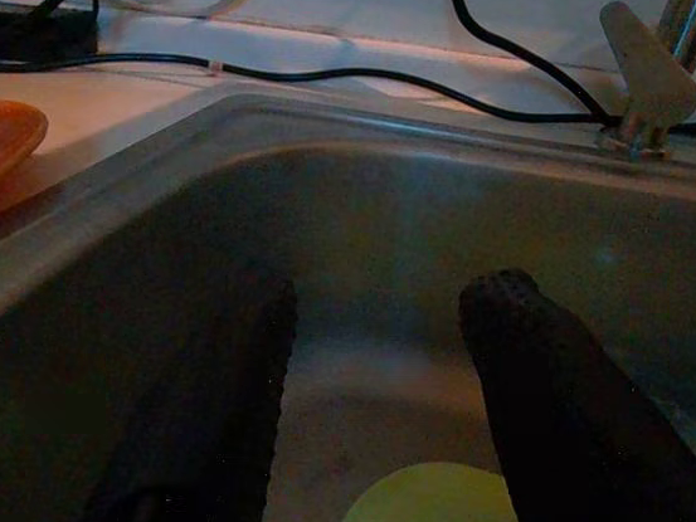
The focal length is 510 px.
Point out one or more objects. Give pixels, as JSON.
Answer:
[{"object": "green plate", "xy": [431, 511]}]

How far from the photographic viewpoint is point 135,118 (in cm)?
28.0

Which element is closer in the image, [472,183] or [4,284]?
[4,284]

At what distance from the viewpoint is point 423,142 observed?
0.918ft

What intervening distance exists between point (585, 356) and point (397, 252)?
22.6 centimetres

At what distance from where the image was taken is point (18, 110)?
0.665 ft

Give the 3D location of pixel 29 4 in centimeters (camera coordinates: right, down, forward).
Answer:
(-25.3, -20.4, 39.1)

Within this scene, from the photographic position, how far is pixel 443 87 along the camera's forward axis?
338 mm

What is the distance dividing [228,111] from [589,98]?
0.228m

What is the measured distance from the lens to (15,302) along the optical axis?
139mm

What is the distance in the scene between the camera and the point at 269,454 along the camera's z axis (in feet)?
0.250

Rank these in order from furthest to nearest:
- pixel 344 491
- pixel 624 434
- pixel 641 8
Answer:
1. pixel 641 8
2. pixel 344 491
3. pixel 624 434

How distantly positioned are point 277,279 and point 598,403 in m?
0.053

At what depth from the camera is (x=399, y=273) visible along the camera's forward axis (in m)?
0.305

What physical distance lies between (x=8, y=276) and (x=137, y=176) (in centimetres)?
7.9

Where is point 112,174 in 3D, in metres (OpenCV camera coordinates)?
(-0.098, -0.036, 0.207)

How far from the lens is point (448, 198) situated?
278mm

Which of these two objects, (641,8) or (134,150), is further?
(641,8)
